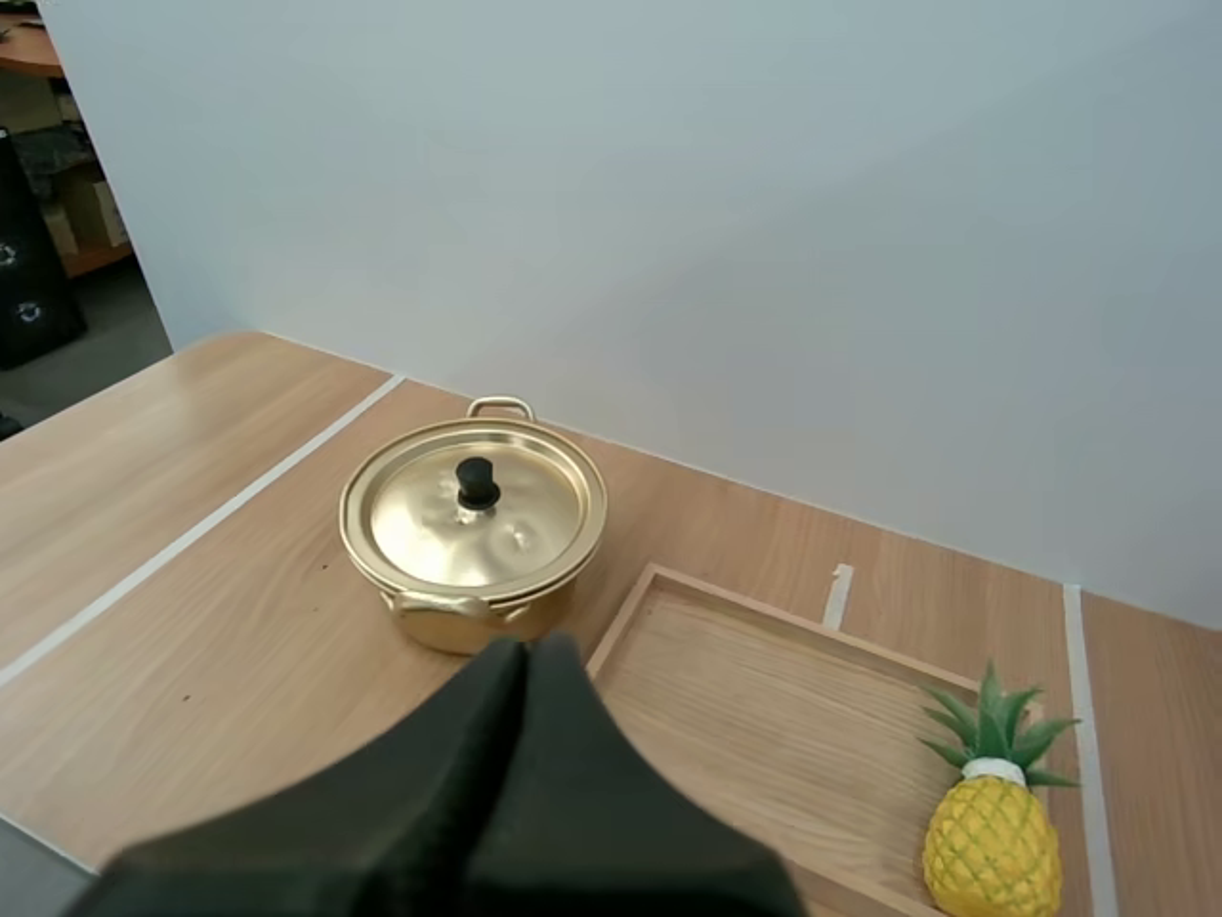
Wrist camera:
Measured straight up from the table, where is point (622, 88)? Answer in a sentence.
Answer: It's 29.3 cm up.
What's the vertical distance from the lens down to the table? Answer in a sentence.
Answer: It's 39.2 cm up.
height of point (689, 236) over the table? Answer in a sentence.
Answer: It's 20.3 cm up.
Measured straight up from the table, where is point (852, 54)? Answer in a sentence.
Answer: Its height is 33.1 cm.
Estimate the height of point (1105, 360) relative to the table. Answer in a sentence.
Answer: Its height is 18.3 cm.
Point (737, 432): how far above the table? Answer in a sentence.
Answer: It's 4.9 cm up.
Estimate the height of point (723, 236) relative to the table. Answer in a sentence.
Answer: It's 20.8 cm up.
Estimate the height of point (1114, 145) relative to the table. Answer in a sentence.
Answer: Its height is 30.6 cm.
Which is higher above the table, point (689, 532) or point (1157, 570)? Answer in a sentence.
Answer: Point (1157, 570) is higher.
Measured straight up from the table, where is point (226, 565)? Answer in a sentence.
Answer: It's 0.0 cm up.
